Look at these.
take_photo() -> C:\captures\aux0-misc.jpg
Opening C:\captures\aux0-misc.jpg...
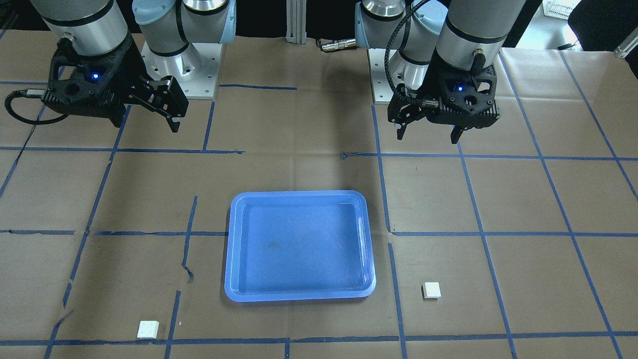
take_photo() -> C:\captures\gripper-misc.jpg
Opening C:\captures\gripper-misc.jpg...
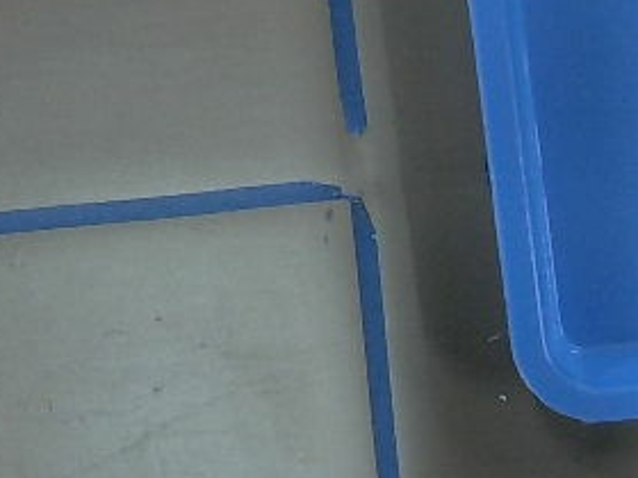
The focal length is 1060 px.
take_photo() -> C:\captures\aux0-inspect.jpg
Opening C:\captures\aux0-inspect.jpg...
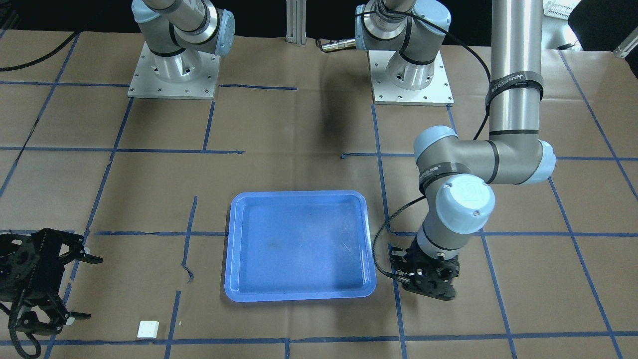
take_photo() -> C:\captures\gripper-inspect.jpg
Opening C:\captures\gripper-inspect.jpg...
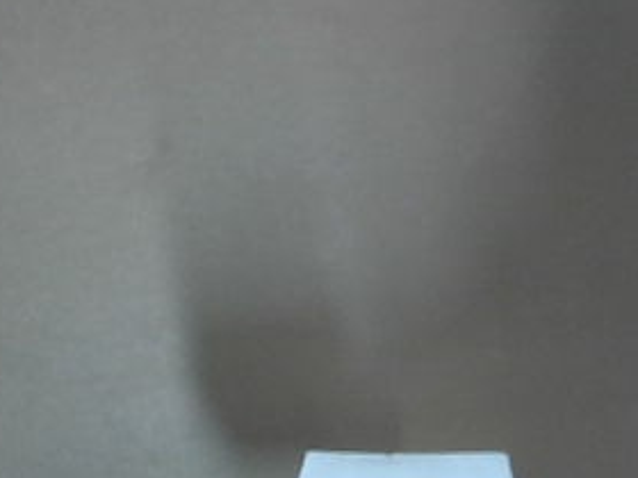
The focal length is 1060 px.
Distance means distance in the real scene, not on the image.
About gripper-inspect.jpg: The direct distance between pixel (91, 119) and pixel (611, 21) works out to 9 centimeters.
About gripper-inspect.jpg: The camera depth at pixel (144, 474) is 19 centimeters.
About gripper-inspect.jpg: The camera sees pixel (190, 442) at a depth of 19 centimeters.
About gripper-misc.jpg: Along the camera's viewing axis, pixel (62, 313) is 48 centimeters out.
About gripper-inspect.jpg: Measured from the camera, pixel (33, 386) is 19 centimeters away.
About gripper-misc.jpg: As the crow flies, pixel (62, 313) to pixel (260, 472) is 12 centimeters.
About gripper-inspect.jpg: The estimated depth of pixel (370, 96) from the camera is 18 centimeters.
